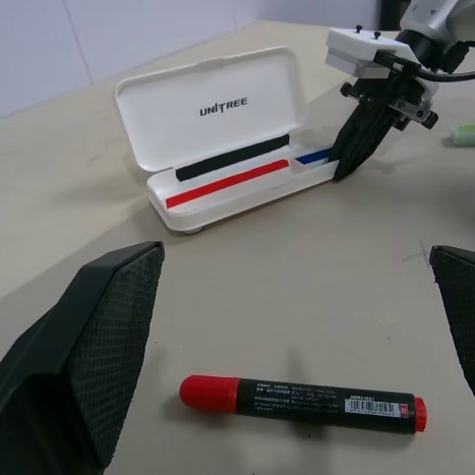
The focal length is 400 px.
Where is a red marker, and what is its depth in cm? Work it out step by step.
Pixel: (334, 406)
Opposite edges: (180, 392), (426, 415)
Size in pixels = √((426 − 180)² + (415 − 392)²) = 247 px
Real size ≈ 10.9 cm
Distance from the camera = focal length × real size / size in pixels = 400 × 10.9 / 247 = 17.7 cm
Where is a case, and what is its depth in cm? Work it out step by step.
Pixel: (212, 123)
Opposite edges: (201, 62), (253, 207)
Size in pixels = √((253 − 201)² + (207 − 62)²) = 154 px
Real size ≈ 13.0 cm
Distance from the camera = focal length × real size / size in pixels = 400 × 13.0 / 154 = 33.8 cm
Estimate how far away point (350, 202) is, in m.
0.325
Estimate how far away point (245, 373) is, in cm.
21.2
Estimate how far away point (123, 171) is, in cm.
40.7
